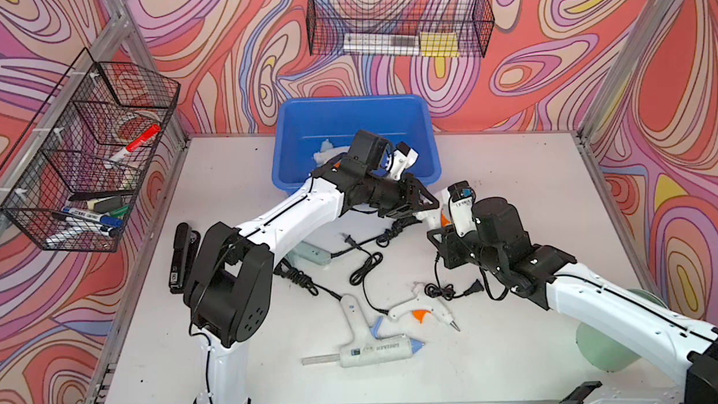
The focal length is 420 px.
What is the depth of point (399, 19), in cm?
100.5
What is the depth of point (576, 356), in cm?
84.4
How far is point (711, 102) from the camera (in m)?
0.818
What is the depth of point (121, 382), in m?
0.815
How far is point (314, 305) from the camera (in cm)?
91.0
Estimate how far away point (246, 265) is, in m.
0.502
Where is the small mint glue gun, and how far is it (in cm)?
(326, 147), 116.3 cm
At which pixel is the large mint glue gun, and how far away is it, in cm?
(312, 252), 96.0 cm
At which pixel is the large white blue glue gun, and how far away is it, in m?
(367, 348), 0.810 m
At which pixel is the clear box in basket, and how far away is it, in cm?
(354, 43), 83.8 cm
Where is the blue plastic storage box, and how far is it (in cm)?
(308, 122), 116.5 cm
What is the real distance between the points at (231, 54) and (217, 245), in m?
0.695
